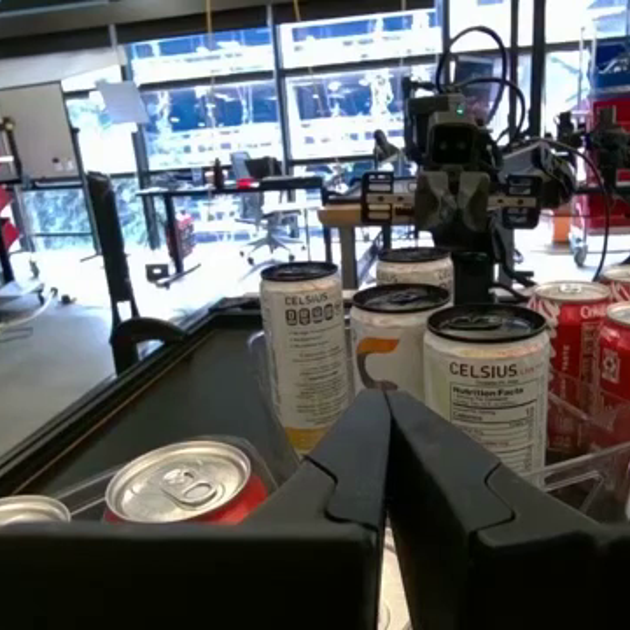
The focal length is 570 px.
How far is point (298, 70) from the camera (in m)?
4.145
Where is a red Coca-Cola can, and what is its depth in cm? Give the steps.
Position in the image: (189, 482)
Edges: (111, 481), (263, 483)
Span in the image = √((263 - 111)² + (483 - 481)²) = 152 px
Actual span ≈ 6.5 cm
Distance = focal length × actual span / span in the image = 570 × 6.5 / 152 = 24.4 cm
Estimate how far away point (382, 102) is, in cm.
410.1
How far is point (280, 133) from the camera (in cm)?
427.0
